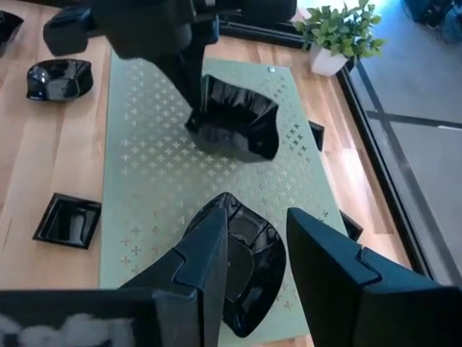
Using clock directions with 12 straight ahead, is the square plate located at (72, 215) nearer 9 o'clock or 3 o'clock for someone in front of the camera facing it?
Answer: 3 o'clock
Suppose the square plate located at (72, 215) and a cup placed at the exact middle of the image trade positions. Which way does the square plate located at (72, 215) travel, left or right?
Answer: right
